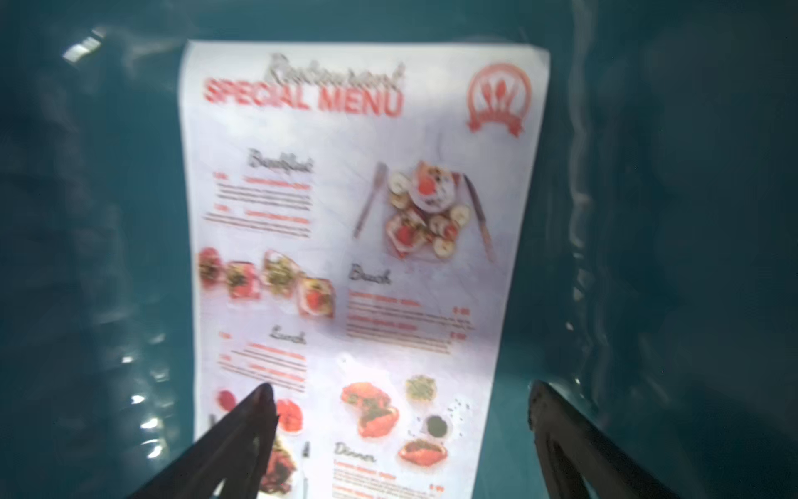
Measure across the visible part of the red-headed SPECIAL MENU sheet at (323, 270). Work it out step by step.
Physical size ≈ 13.6 cm
Opposite edges: (193, 269), (511, 273)
Size in the image = √((511 - 193)² + (273 - 269)²) = 318 px
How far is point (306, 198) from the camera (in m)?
0.11
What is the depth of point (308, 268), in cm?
11.4
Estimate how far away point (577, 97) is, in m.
0.09
